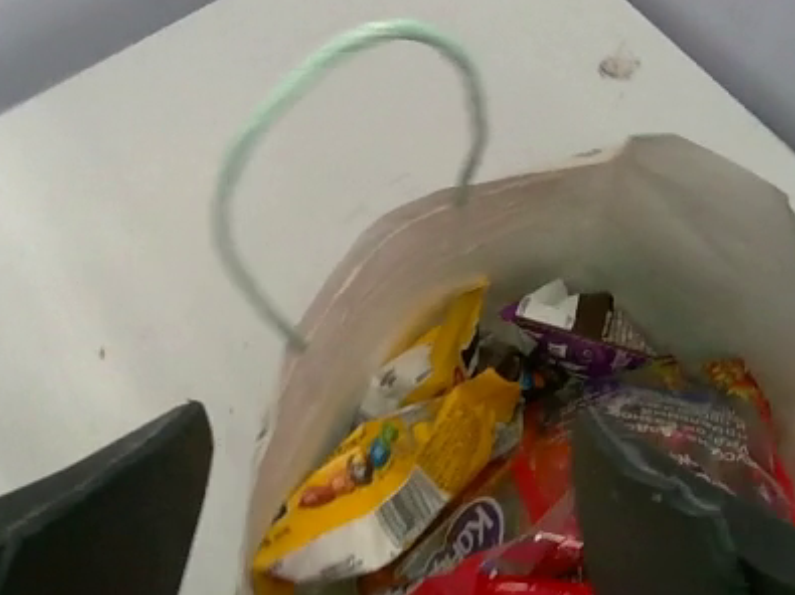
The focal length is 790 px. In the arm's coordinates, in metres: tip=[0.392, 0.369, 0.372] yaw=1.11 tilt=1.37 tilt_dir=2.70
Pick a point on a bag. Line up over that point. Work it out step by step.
Bag: at (653, 220)
Where the gripper would land: (428, 567)
Error right in the picture ≈ 0.085 m
Error up in the picture ≈ 0.124 m
Picture right, in the arm's axes = (cos(yaw), sin(yaw)) = (cos(1.11), sin(1.11)) = (0.445, 0.896)
Picture up, in the arm's axes = (-sin(yaw), cos(yaw)) = (-0.896, 0.445)
Move = error right * picture right + error up * picture up = 0.085 * (0.445, 0.896) + 0.124 * (-0.896, 0.445) = (-0.073, 0.131) m
Goal = tip + move = (0.392, 0.369) + (-0.073, 0.131) = (0.319, 0.500) m
Distance to move = sqrt((-0.073)^2 + 0.131^2) = 0.150 m
Lined up before moving (within 0.02 m)? 0.150 >= 0.02, so no
